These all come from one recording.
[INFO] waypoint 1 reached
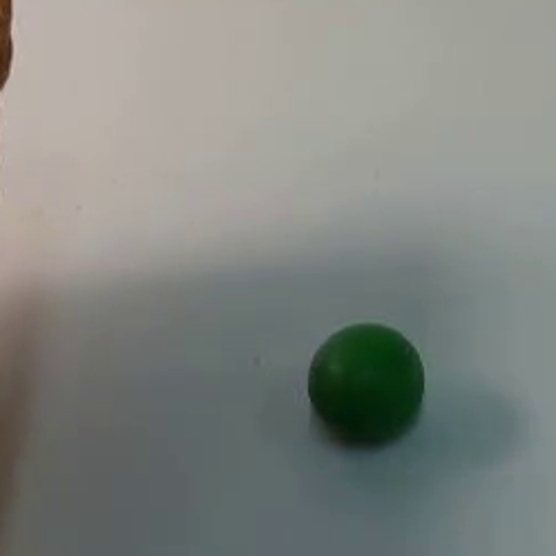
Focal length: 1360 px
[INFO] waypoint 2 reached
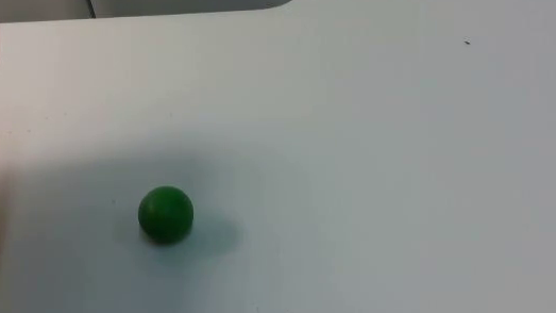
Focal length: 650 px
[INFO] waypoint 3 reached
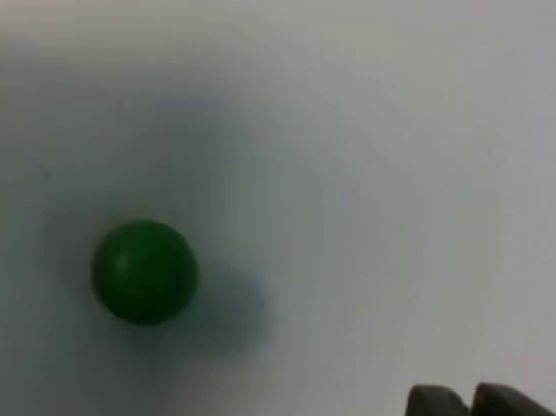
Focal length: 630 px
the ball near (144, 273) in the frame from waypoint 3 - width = 4 centimetres.
